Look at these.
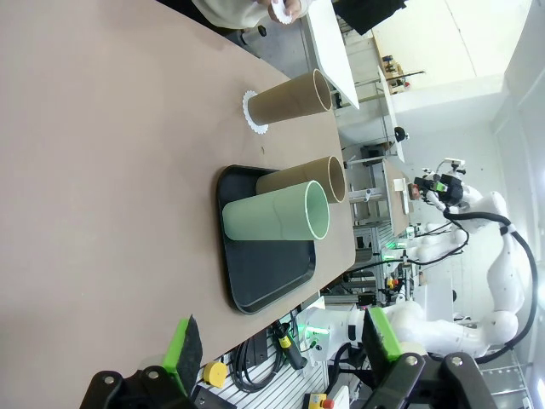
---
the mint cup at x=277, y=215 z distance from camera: 43.5 centimetres
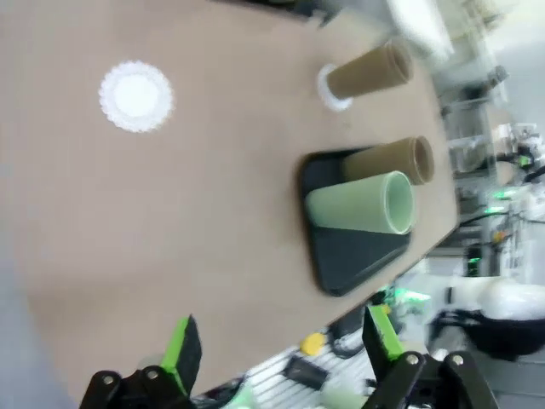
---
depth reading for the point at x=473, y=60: 281.6 centimetres
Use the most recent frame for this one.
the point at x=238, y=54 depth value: 45.2 centimetres
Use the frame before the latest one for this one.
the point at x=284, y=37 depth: 285.1 centimetres
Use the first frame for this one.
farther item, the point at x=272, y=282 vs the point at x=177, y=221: the point at x=272, y=282
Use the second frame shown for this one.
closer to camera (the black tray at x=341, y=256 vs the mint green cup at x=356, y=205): the mint green cup
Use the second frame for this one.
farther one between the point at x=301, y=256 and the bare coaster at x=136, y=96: the point at x=301, y=256
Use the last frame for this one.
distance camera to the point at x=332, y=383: 74.2 centimetres
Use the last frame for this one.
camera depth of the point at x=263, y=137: 47.1 centimetres
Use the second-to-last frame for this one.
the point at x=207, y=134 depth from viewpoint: 49.9 centimetres
